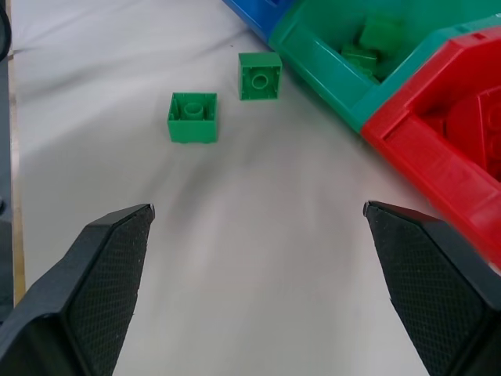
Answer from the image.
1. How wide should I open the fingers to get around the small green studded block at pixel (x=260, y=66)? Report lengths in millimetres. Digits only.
34
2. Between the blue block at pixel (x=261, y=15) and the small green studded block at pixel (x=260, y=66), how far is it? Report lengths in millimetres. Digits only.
75
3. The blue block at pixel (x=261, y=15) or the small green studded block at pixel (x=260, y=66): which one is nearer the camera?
small green studded block
